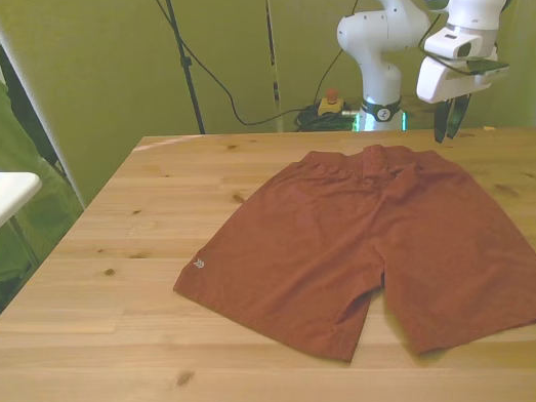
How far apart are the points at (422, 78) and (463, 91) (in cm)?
10.3
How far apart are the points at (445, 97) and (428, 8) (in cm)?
17.4
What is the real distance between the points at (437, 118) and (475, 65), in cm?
12.0
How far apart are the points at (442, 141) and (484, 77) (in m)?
0.143
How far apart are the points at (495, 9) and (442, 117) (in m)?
0.203
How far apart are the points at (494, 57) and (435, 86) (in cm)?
17.4
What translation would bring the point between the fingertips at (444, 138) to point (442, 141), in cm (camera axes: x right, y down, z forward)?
-1.0, 0.5, -2.0
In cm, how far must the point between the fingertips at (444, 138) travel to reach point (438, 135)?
2.5
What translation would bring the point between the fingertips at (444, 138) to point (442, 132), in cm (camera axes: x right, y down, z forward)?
-1.3, -1.0, -2.9
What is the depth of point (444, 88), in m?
0.695
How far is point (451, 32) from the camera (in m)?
0.684
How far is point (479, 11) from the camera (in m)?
0.649
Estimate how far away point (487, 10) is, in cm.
64.7
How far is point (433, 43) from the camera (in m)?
0.673
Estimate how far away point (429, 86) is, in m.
0.680
